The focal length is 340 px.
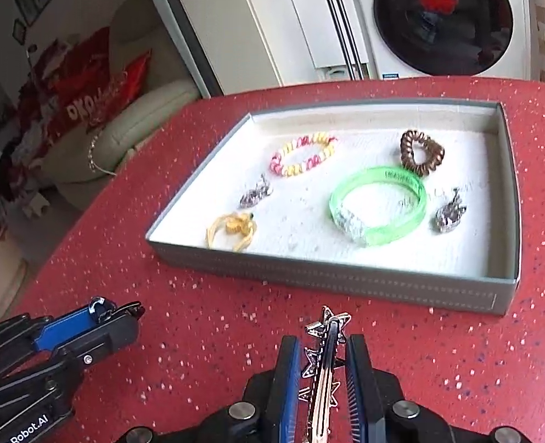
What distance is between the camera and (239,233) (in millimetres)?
298

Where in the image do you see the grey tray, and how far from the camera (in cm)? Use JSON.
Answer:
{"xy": [329, 279], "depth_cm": 20.7}

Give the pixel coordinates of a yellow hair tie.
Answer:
(233, 226)

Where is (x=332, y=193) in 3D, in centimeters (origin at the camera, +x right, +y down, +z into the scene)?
(4.8, -2.3, 27.2)

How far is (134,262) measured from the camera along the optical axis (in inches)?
13.45

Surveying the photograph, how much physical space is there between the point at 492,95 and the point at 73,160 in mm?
1572

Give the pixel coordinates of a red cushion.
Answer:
[90, 103]

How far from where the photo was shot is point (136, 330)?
0.592ft

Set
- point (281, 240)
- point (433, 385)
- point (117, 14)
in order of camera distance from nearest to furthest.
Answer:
point (433, 385), point (281, 240), point (117, 14)

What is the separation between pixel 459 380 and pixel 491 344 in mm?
29

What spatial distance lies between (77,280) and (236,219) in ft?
0.790

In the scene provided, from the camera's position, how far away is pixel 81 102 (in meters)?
1.851

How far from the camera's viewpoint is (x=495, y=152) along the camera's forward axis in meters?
0.253

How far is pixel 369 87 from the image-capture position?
0.435 metres

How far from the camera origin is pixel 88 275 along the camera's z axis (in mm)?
370

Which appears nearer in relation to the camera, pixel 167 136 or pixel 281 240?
pixel 281 240

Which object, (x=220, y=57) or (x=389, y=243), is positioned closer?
(x=389, y=243)

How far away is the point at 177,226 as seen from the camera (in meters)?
0.322

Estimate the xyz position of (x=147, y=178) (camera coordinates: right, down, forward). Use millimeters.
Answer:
(-188, -67, 483)

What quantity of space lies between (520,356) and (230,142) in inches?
13.75

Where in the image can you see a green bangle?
(378, 207)

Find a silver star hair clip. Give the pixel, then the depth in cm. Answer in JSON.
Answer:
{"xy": [324, 380], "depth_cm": 10.3}

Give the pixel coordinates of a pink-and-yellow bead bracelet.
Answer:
(302, 152)
